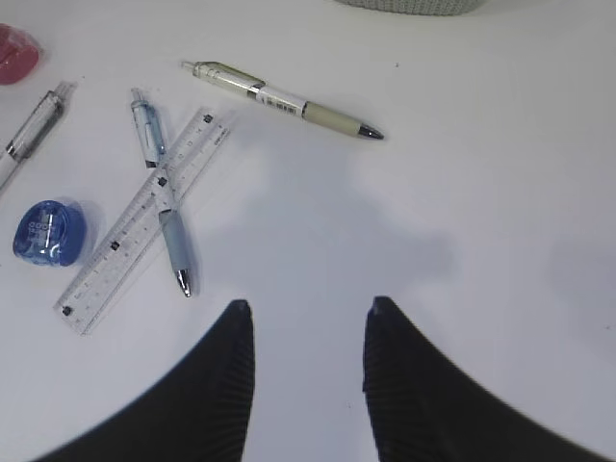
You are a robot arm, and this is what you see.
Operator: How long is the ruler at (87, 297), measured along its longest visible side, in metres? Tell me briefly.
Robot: The span of the ruler at (87, 297) along its longest direction is 0.161 m.
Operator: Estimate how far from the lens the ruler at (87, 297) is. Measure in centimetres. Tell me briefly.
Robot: In this image, the depth of the ruler at (87, 297) is roughly 29.5 cm.
